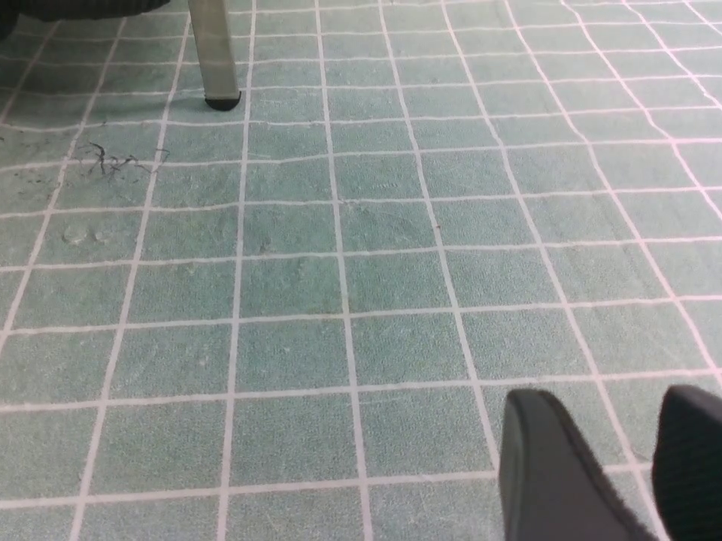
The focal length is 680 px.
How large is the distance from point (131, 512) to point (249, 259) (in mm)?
140

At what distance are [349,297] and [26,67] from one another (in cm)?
36.0

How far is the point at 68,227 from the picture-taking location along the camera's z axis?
1.200ft

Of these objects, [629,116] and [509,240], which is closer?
[509,240]

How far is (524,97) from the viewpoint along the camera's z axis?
0.46 m

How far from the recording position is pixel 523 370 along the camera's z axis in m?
0.29

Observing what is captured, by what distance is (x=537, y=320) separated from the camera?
310 millimetres

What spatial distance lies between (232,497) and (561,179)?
0.840 ft

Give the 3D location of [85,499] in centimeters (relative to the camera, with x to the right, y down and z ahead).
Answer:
(-10.0, 8.3, 24.4)

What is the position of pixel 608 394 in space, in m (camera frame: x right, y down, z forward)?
(0.100, 0.050, 0.279)

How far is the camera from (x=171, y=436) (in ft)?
0.87

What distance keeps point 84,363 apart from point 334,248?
0.429 ft

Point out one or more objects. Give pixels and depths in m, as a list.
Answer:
- shelf leg (212, 52): 0.438 m

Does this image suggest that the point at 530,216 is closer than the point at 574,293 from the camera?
No

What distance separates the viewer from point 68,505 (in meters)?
0.24

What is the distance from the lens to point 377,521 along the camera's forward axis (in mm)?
237

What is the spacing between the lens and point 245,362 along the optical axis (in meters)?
0.29

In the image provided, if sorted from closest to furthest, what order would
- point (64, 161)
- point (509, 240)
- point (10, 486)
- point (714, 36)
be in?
1. point (10, 486)
2. point (509, 240)
3. point (64, 161)
4. point (714, 36)
